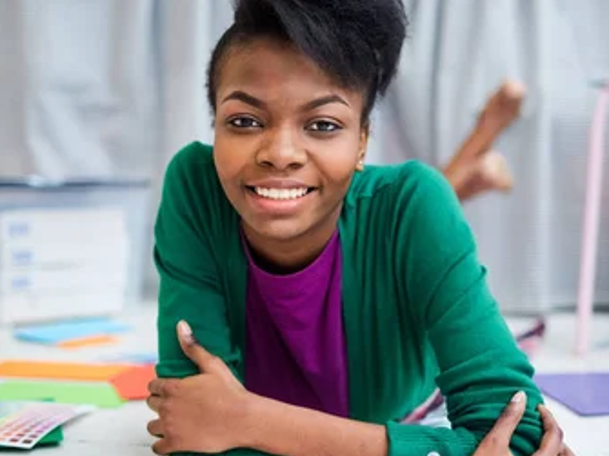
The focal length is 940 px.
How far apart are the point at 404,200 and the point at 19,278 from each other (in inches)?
53.0

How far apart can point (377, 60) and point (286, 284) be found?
267 millimetres

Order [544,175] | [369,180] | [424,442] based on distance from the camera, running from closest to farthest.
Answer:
1. [424,442]
2. [369,180]
3. [544,175]

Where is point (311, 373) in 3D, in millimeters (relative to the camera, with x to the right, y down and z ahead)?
(9, 177, 1141)

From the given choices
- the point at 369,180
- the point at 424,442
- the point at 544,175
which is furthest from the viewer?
the point at 544,175

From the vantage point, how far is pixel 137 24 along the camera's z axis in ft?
7.78

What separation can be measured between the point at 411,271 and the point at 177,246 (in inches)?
10.8

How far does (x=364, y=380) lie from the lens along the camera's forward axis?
116 cm

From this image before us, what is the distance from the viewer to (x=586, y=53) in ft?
7.59

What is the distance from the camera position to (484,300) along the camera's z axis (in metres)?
1.01

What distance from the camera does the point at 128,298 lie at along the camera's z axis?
2425mm

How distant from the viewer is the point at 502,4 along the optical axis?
88.4 inches

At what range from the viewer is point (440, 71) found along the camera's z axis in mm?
2311

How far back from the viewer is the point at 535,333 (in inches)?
70.8

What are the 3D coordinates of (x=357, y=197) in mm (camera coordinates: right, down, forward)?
(62, -36, 1106)

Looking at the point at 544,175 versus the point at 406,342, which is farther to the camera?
the point at 544,175

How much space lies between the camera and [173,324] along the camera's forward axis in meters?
1.05

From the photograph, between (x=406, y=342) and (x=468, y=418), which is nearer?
(x=468, y=418)

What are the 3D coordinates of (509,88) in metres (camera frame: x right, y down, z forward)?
(0.44, -0.30, 2.04)

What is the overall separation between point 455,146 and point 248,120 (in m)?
1.39

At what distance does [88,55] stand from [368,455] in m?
1.76

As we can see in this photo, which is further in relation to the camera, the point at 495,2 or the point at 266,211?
the point at 495,2

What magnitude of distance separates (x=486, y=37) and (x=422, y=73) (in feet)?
0.57
